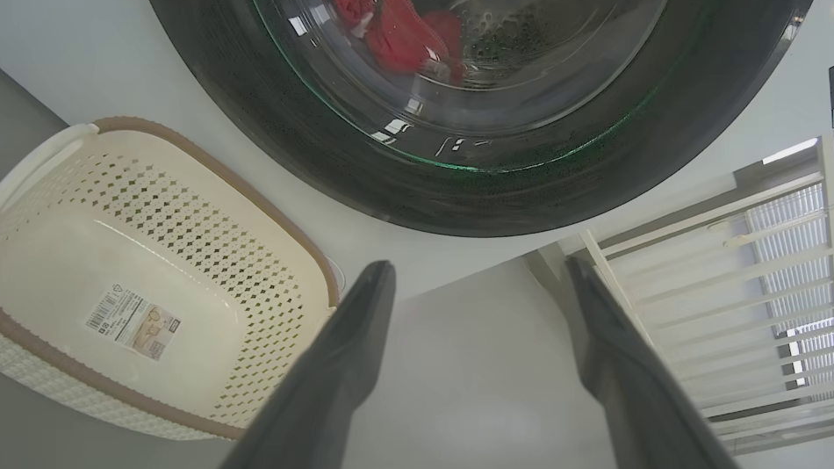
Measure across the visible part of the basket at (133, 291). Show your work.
Real span ≈ 23.8 cm
Opposite edges: (57, 400), (223, 165)
Apparent span = sqrt((223 - 57)^2 + (400 - 165)^2) = 288 px
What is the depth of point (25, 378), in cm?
29.7
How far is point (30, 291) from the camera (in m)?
0.369
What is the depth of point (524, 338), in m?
1.319
